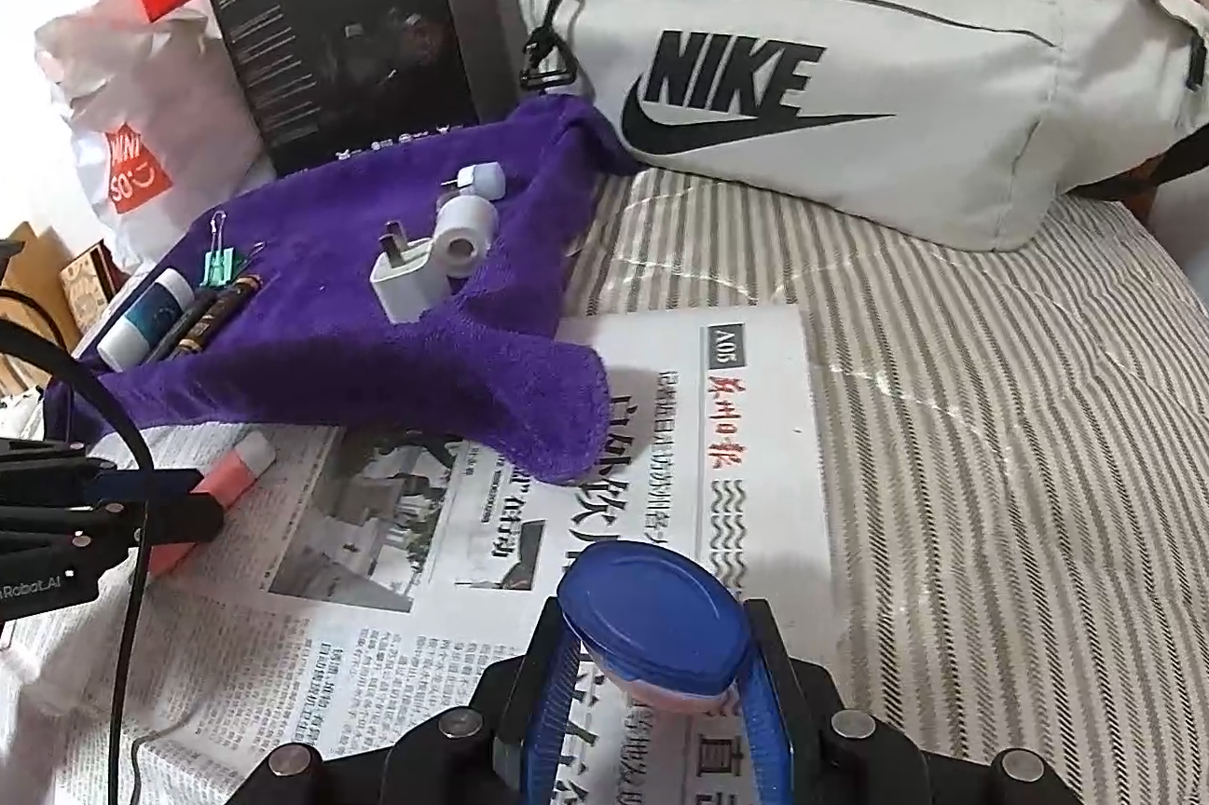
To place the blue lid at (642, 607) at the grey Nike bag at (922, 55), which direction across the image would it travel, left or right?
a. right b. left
a
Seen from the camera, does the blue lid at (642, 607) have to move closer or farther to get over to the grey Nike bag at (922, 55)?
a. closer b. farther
b
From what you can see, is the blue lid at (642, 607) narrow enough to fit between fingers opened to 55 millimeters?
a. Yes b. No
a
